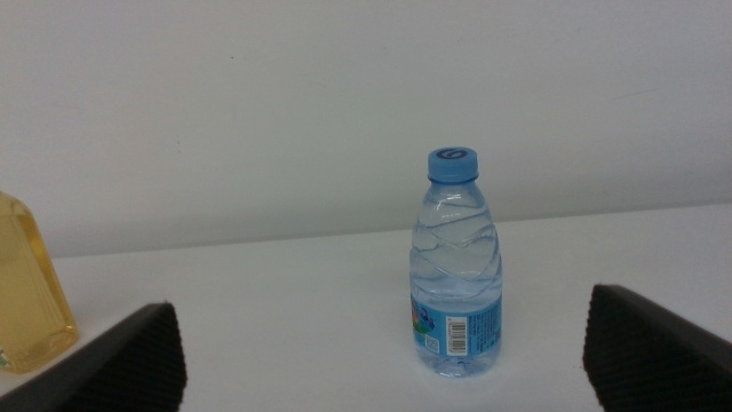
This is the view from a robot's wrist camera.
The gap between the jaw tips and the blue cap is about 8 inches.
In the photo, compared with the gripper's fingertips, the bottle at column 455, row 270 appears higher.
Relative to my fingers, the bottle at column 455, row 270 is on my right.
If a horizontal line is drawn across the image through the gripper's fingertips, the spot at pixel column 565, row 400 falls below it.
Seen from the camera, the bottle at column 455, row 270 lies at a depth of 13 inches.
